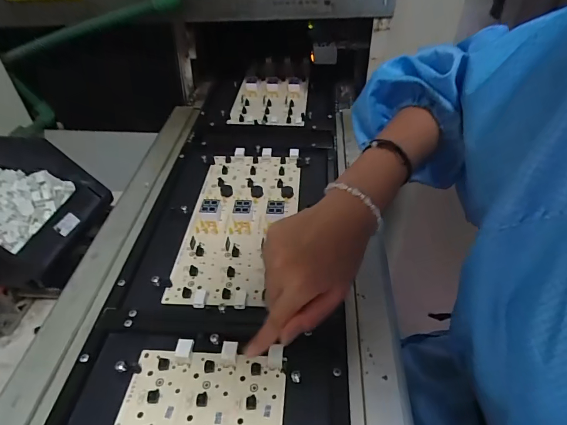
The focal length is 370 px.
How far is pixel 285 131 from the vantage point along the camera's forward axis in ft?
1.990

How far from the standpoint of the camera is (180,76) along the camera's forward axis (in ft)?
2.308

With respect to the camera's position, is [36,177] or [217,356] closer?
[217,356]

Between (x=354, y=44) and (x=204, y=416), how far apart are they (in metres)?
0.587

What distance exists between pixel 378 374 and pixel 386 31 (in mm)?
509

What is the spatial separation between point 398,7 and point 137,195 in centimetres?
46.9

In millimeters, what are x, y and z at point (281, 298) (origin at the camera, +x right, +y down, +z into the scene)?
(-1, 67, 286)

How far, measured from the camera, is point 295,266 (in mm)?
279

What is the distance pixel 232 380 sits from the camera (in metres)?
0.318

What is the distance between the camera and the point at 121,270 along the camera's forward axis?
399 mm

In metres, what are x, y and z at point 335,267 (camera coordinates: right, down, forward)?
(0.040, 0.043, 0.286)

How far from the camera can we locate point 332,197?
0.313 meters

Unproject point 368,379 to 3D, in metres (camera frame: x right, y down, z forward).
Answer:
(0.071, 0.139, 0.303)

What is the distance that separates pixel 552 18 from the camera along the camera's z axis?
0.859 ft

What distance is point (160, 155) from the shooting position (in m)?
0.558

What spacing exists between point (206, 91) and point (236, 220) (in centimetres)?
35.8

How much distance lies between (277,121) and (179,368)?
1.433 ft

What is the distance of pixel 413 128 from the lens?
353 mm

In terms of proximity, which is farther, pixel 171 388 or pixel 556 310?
pixel 171 388

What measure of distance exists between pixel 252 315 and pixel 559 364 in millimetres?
242

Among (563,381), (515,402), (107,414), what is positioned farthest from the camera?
(107,414)

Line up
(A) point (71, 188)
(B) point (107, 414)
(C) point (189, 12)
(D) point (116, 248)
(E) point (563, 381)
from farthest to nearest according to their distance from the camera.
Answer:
(C) point (189, 12) > (A) point (71, 188) > (D) point (116, 248) > (B) point (107, 414) > (E) point (563, 381)

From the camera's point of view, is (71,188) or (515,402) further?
(71,188)
